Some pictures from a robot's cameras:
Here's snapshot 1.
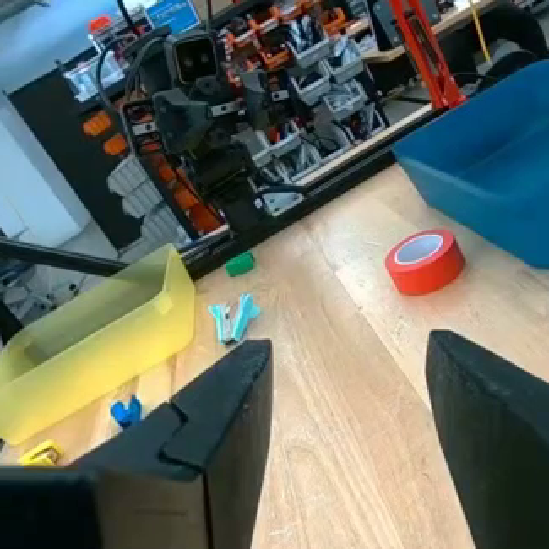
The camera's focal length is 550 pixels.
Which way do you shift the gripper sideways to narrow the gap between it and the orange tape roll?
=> right
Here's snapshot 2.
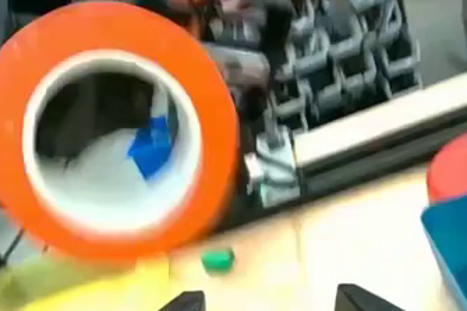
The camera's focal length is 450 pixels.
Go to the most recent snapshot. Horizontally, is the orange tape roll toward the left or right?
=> left
